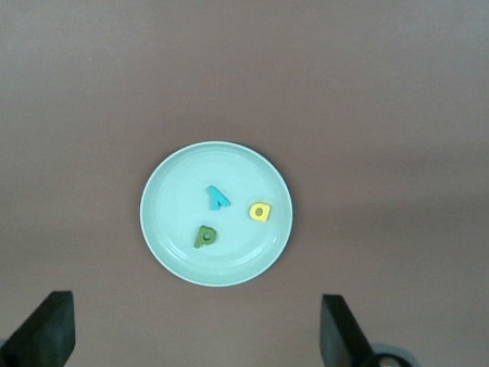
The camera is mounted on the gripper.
Figure out the distance from the fingertips to the green plate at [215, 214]. Answer in cm. Roughly is fine. Don't use digits.
Answer:
Forty centimetres
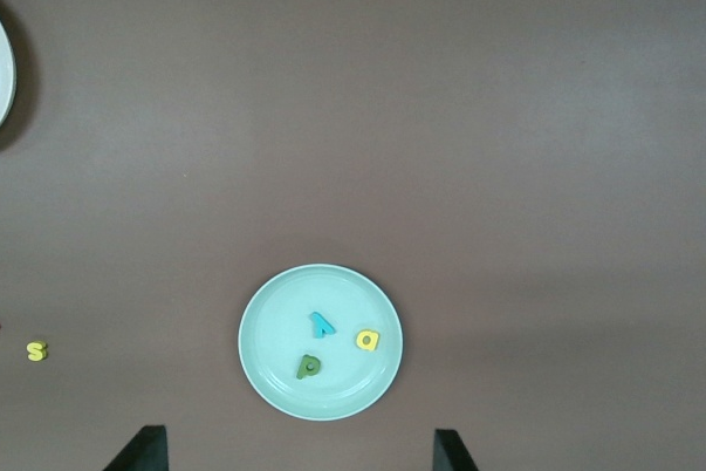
Figure out the distance from the fingertips to the green plate at [269, 363]. Answer in cm. Roughly is fine. Don't use digits.
Answer:
Forty-two centimetres
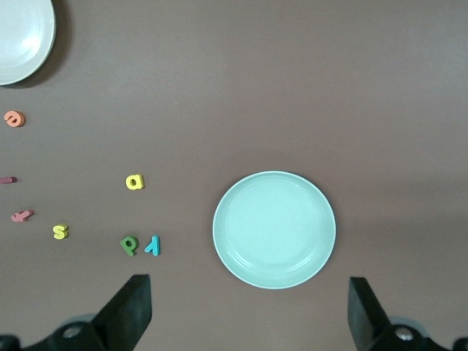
Figure out the distance from the fingertips to the green plate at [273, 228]. Answer in cm. Roughly is fine. Don't use digits.
Answer:
Forty centimetres
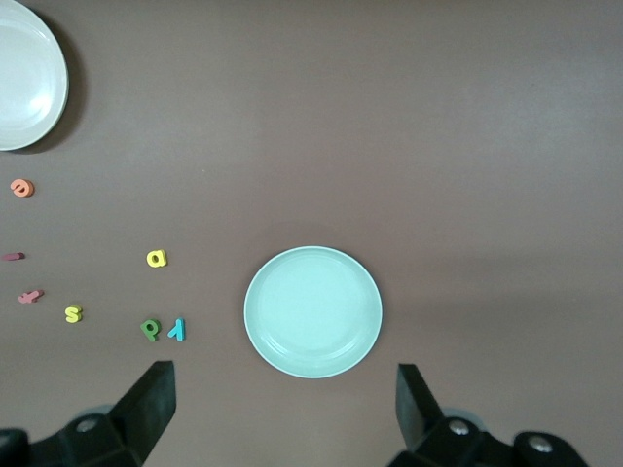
Figure out the distance from the fingertips to the green plate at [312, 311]. Answer in cm. Roughly is fine. Don't use digits.
Answer:
Forty centimetres
